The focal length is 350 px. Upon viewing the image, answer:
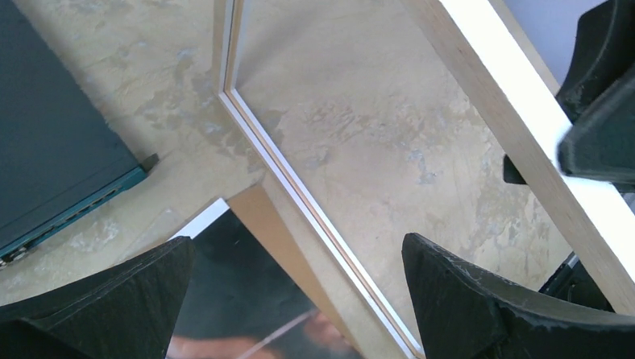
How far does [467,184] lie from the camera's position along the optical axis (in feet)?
1.716

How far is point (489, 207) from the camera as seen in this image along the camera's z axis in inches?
20.79

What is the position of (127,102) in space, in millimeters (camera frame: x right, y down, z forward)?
(-220, -89, 398)

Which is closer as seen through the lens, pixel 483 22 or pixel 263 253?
pixel 483 22

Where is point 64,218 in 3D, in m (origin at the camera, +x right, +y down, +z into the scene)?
(-0.240, 0.037, 0.324)

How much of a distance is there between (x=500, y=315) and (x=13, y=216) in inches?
15.50

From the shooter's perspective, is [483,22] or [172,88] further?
[172,88]

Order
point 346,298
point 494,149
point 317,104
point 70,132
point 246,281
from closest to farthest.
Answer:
1. point 70,132
2. point 246,281
3. point 346,298
4. point 317,104
5. point 494,149

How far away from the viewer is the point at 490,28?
12.8 centimetres

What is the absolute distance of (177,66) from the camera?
42.4 cm

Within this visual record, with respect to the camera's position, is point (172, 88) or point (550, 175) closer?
point (550, 175)

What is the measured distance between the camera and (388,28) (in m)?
0.532

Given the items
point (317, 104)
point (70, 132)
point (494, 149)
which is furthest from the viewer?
point (494, 149)

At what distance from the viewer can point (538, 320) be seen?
2.39 inches

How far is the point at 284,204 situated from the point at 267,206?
22 millimetres

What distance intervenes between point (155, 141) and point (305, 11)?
27.6cm

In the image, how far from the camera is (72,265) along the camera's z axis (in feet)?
1.156

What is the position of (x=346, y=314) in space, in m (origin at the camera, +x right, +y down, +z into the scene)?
(0.036, 0.168, 0.429)

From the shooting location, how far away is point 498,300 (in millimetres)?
76

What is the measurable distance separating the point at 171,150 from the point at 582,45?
15.08 inches

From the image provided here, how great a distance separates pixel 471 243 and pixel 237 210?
339mm

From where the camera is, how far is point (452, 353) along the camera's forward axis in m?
0.097
